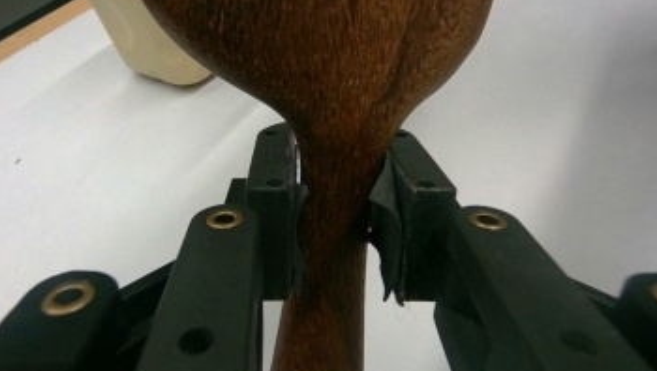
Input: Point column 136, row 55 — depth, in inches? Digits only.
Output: 11
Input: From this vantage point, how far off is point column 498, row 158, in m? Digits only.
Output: 0.22
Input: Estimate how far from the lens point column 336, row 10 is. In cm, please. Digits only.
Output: 7
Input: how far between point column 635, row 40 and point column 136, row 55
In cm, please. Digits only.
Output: 33
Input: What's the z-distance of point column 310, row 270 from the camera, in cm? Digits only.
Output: 9
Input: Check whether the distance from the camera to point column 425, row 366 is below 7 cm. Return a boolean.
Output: False
